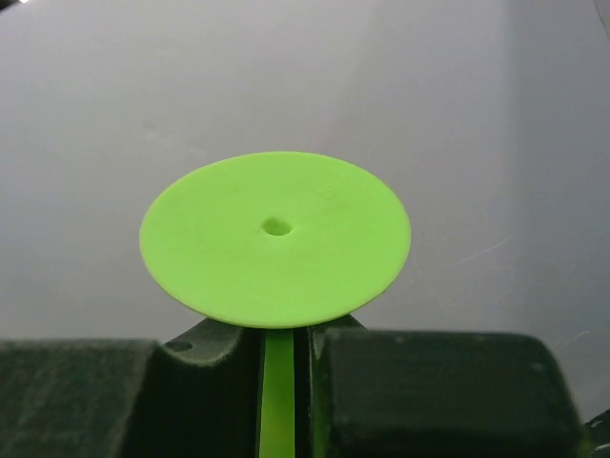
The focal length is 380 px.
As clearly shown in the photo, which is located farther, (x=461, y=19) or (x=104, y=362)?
(x=461, y=19)

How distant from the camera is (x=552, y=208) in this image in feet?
1.89

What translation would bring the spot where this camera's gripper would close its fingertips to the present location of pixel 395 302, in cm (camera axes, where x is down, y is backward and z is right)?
(9.1, -42.7, 14.6)

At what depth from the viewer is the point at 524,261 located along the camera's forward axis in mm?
585

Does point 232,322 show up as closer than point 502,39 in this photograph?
Yes

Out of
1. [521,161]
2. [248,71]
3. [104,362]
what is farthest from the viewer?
[521,161]

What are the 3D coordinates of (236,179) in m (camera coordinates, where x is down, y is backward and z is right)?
(-0.016, -0.117, -0.021)

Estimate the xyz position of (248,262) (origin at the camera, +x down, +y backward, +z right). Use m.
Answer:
(0.008, -0.095, -0.015)

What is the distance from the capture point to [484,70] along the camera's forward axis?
54.3cm

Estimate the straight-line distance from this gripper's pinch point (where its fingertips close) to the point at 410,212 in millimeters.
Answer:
446

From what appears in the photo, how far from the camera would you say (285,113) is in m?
0.53

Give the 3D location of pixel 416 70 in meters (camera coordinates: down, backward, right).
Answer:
(-0.233, -0.535, 0.160)

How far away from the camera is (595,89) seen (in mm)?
559

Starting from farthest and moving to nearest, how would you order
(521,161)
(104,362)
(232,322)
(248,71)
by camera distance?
1. (521,161)
2. (248,71)
3. (232,322)
4. (104,362)

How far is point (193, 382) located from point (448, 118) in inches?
22.94

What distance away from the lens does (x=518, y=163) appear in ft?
1.85

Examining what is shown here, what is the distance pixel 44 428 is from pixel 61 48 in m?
0.62

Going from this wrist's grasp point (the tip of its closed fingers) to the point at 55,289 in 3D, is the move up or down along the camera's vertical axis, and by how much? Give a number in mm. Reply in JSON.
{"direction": "down", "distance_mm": 66}

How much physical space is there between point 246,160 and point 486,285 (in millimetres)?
562

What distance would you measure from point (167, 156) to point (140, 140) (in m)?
0.04

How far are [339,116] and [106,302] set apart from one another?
435 millimetres

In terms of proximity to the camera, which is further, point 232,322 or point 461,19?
point 461,19

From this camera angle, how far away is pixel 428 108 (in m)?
0.54

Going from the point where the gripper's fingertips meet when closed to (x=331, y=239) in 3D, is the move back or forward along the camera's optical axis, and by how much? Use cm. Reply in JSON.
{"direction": "back", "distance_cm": 4.8}

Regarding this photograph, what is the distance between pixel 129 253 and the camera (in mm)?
540

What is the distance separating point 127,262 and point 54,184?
14.7 cm

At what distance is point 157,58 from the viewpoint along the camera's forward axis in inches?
20.01
